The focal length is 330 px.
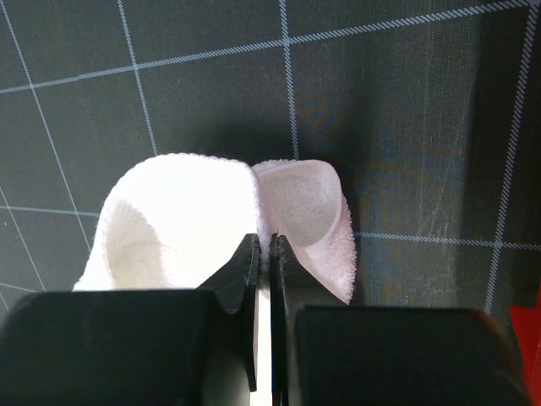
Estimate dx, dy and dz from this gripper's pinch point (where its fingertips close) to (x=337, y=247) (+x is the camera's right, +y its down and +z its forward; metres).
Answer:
(0.041, 0.008, 0.043)

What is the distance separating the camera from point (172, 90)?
0.684 ft

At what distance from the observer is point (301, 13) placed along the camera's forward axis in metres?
0.163

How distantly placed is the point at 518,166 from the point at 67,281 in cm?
39.5

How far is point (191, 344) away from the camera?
0.136 ft

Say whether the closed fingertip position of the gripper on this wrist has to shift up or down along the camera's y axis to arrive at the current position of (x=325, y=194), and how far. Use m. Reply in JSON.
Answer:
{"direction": "up", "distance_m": 0.022}

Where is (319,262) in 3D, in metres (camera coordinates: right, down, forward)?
(0.027, 0.034, 0.189)

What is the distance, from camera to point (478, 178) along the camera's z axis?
160mm

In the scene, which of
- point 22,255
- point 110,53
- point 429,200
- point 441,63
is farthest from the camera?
point 22,255

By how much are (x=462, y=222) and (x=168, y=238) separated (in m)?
0.165

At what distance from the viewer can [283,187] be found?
19.5 centimetres

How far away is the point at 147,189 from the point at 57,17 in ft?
0.481

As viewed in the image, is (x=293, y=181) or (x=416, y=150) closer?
(x=416, y=150)

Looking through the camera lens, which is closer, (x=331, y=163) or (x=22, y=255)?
(x=331, y=163)

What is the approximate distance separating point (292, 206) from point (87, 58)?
6.89 inches

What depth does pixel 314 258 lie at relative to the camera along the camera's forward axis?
18.6 centimetres

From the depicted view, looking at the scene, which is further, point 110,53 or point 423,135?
point 110,53

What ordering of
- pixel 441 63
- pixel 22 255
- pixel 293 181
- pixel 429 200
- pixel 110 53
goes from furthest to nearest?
pixel 22 255
pixel 110 53
pixel 293 181
pixel 429 200
pixel 441 63

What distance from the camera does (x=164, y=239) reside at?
0.202m

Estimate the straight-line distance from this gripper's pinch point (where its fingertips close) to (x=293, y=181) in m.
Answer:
0.056

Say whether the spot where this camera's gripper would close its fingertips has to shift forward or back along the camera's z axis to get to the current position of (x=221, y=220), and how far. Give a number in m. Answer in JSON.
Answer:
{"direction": "forward", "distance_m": 0.040}

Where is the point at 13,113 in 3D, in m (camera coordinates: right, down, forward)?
(-0.219, -0.075, 0.278)

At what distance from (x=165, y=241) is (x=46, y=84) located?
0.532 ft

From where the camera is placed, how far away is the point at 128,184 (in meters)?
0.175

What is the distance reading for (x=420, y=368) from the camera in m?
0.030

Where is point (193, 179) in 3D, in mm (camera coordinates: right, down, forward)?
(-43, -12, 180)
